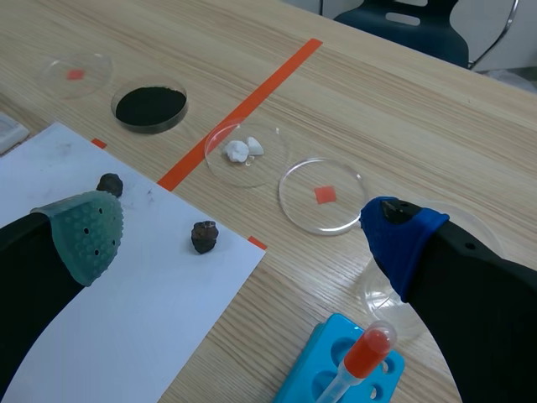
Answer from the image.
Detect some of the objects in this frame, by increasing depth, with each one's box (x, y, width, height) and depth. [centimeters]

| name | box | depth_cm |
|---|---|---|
| white paper sheet | [0, 123, 264, 280] | 25.8 |
| clear petri dish | [359, 201, 145, 139] | 27.9 |
| dark brown rock | [191, 221, 28, 33] | 28.6 |
| dark brown rock | [96, 173, 27, 24] | 31.5 |
| clear petri dish | [279, 158, 89, 78] | 33.1 |
| white chalk piece | [223, 140, 26, 23] | 34.5 |
| clear petri dish | [205, 123, 84, 64] | 34.7 |
| white chalk piece | [0, 113, 29, 41] | 35.0 |
| white chalk piece | [247, 137, 17, 19] | 35.2 |
| petri dish with black powder | [111, 76, 77, 58] | 38.9 |
| clear petri dish | [39, 54, 74, 45] | 42.2 |
| dark blue chair | [335, 0, 184, 68] | 93.5 |

